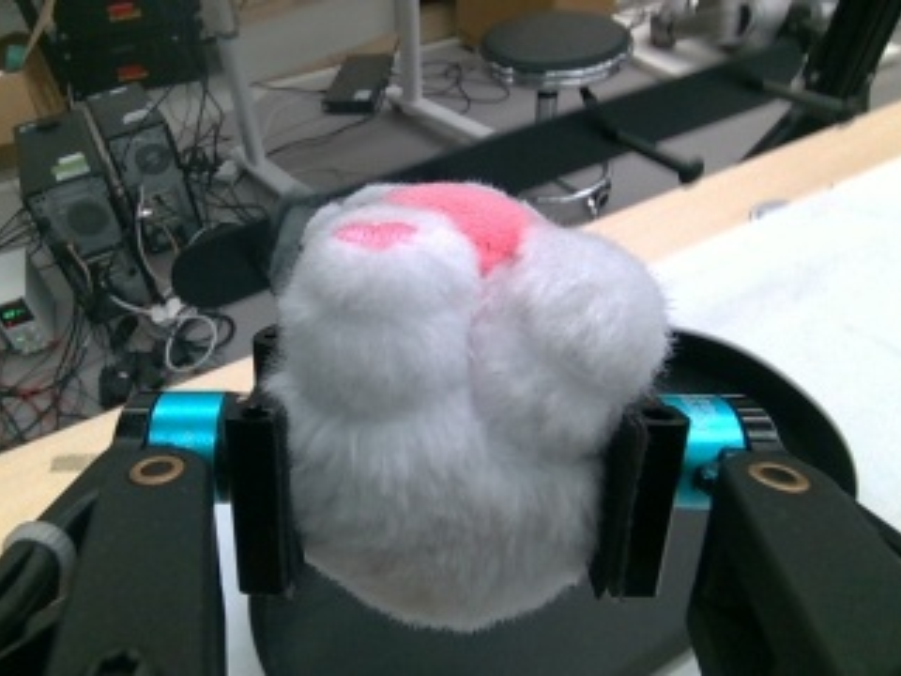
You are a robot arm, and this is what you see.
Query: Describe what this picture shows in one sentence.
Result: A gripper with black and turquoise parts holds a fluffy white and pink plush toy over a dark round object on a table, with a stool, computers and tangled cables on the floor behind.
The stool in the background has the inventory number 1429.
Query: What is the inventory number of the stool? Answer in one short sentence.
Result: The stool's inventory number is 1429.
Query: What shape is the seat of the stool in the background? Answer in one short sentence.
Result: The seat of the stool is round.
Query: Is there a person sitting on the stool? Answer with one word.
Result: No
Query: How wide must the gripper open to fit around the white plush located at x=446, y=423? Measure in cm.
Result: 4.5
